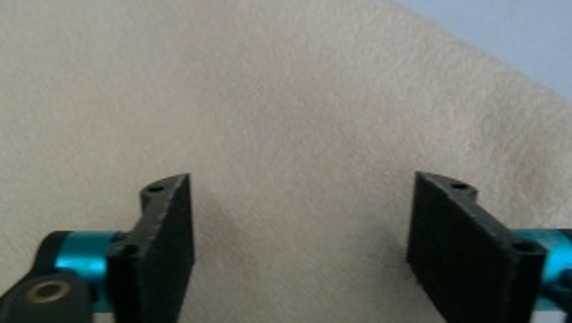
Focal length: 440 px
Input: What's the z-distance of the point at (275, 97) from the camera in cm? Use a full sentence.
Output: In camera coordinates, the point at (275, 97) has a depth of 16.2 centimetres.
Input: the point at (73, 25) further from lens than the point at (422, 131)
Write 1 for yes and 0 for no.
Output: 1
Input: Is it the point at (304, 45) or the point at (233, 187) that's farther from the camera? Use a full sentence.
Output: Measured from the camera, the farther of the point at (304, 45) and the point at (233, 187) is the point at (304, 45).
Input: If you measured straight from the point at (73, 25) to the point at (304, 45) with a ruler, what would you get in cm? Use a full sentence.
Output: The point at (73, 25) and the point at (304, 45) are 9.3 centimetres apart.
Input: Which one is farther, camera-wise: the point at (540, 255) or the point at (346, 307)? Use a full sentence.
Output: Measured from the camera, the farther of the point at (540, 255) and the point at (346, 307) is the point at (346, 307).
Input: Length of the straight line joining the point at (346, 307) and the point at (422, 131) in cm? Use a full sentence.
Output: The point at (422, 131) lies at a distance from the point at (346, 307) of about 6.3 centimetres.
